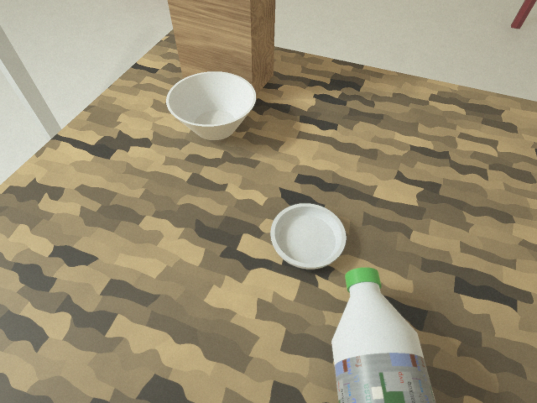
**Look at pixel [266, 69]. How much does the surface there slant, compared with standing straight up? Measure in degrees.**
0

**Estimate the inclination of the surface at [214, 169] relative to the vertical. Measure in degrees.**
90

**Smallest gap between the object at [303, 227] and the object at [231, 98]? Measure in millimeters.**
125

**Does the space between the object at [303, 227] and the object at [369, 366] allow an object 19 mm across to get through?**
yes

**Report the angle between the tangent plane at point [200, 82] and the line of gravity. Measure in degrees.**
30

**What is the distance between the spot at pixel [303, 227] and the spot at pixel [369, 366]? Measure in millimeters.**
169

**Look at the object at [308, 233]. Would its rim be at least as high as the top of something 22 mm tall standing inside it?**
no

